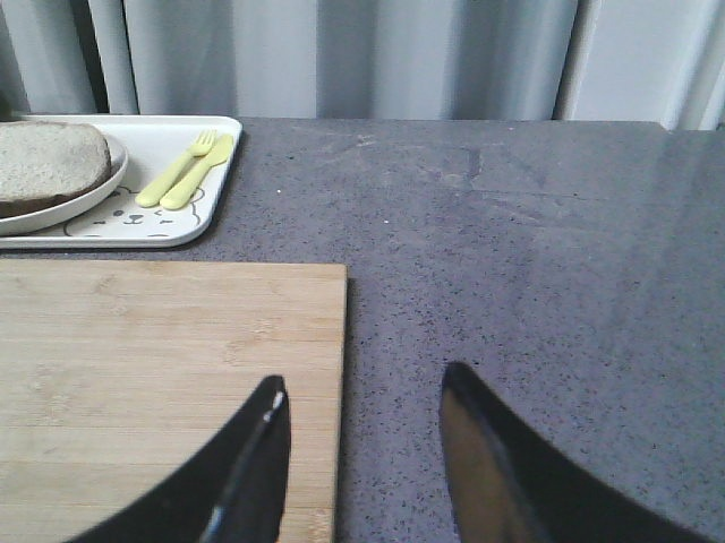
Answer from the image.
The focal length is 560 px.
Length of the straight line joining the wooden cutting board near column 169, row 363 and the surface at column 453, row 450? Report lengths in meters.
Roughly 0.296 meters
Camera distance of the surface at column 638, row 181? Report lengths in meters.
Roughly 0.581 meters
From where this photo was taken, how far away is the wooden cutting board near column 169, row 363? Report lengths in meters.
Roughly 0.344 meters
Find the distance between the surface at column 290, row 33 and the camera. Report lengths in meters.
Roughly 0.677 meters
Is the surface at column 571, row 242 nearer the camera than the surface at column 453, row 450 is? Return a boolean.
False
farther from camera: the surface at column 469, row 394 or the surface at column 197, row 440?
The surface at column 197, row 440
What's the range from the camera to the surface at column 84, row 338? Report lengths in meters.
Roughly 0.360 meters
